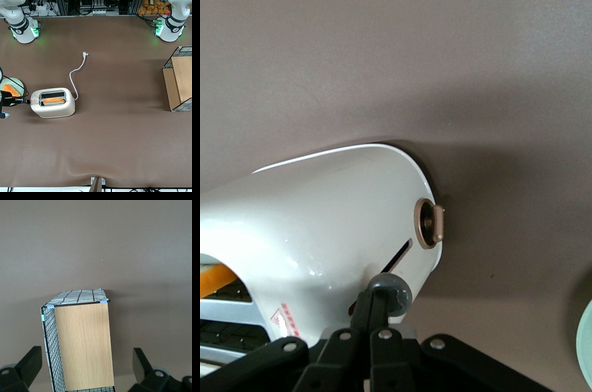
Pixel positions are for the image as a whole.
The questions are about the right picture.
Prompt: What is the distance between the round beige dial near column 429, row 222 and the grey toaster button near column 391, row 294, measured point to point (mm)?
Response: about 97 millimetres

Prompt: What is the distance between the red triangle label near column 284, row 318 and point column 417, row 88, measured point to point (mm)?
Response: about 193 millimetres

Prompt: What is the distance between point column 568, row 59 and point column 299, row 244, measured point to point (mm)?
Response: about 206 millimetres

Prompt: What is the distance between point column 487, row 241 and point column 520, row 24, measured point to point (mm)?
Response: about 170 millimetres

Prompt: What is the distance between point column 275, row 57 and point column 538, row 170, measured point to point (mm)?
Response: about 259 millimetres

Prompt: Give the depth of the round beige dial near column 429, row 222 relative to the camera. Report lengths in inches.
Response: about 9.6 inches

